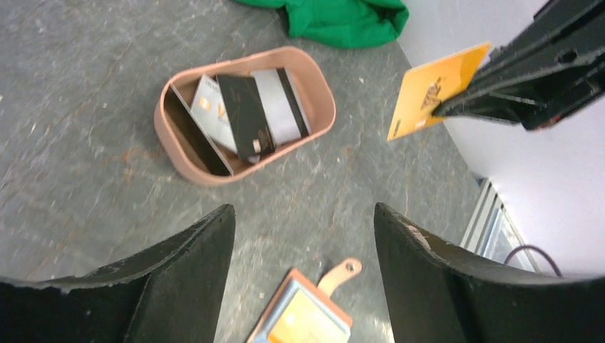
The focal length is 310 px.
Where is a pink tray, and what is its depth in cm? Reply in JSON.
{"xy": [288, 57], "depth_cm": 35.0}
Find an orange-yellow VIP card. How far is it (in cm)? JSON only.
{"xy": [439, 78], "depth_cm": 19.1}
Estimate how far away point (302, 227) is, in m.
0.351
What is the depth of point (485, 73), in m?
0.208
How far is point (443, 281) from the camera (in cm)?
7.4
